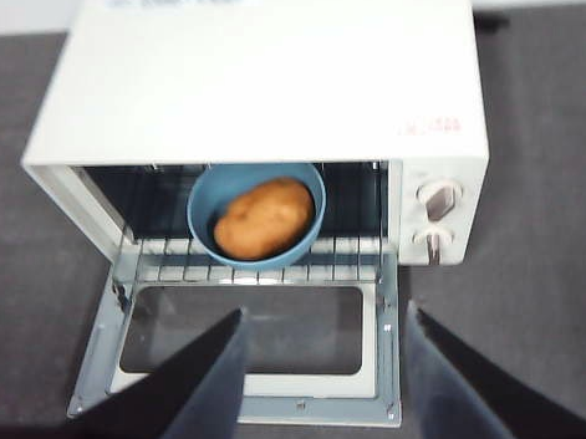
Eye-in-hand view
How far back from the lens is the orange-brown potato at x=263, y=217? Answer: ~0.479 meters
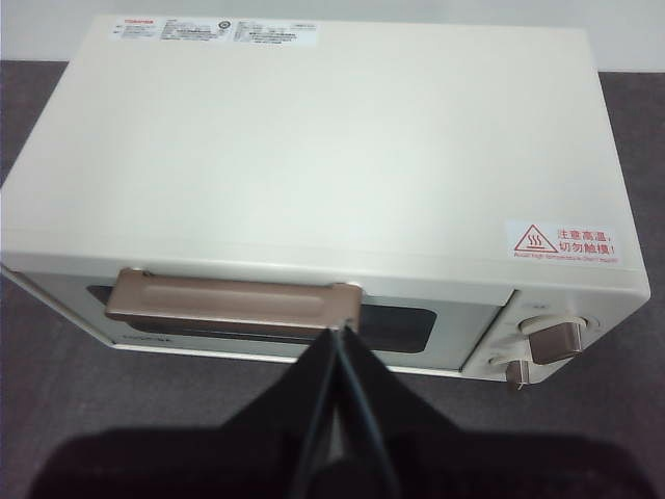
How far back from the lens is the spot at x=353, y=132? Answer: ~0.284 meters
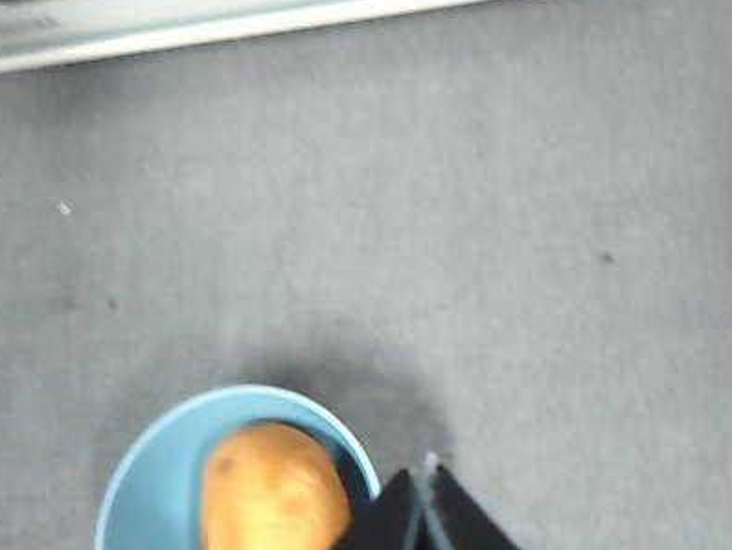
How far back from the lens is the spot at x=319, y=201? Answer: ~0.422 meters
